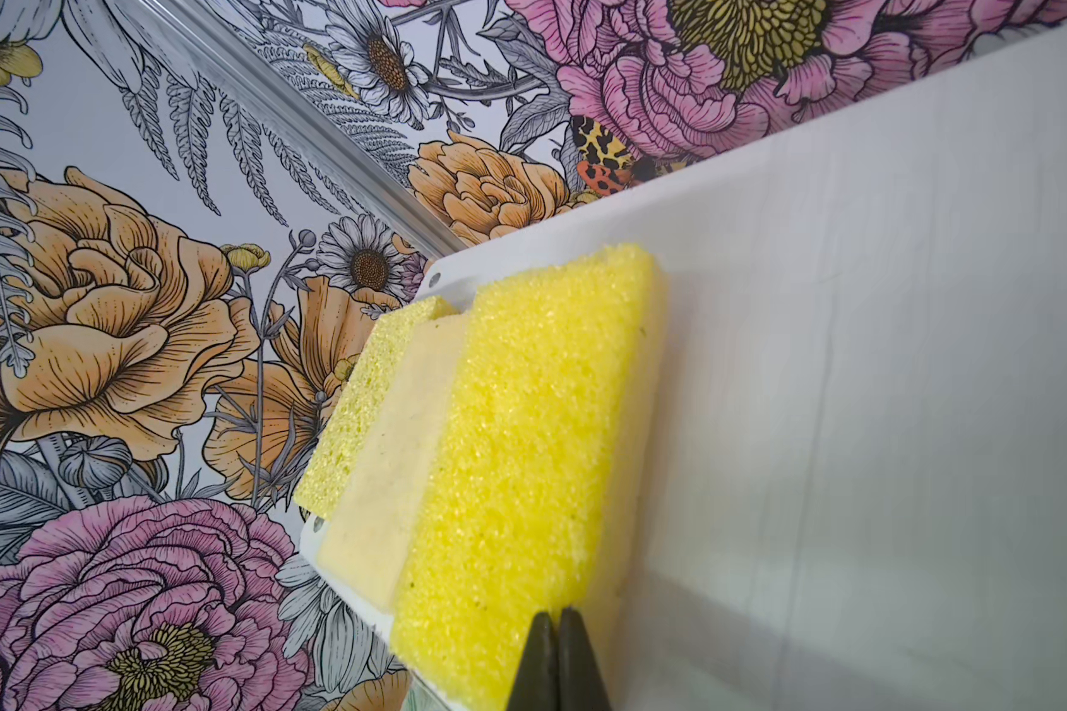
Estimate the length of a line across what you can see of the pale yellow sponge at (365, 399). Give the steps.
Real span ≈ 12.9 cm
Opposite edges: (300, 505), (427, 299)
Apparent span = sqrt((427 - 300)^2 + (505 - 299)^2) = 242 px
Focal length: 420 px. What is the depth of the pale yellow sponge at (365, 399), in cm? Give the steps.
Depth = focal length * real span / apparent span = 420 * 12.9 / 242 = 22.4 cm
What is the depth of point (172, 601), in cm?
48.1
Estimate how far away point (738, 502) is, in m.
0.104
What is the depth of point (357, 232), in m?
0.591
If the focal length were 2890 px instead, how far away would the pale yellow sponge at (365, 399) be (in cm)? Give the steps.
Depth = focal length * real span / apparent span = 2890 * 12.9 / 242 = 154.1 cm
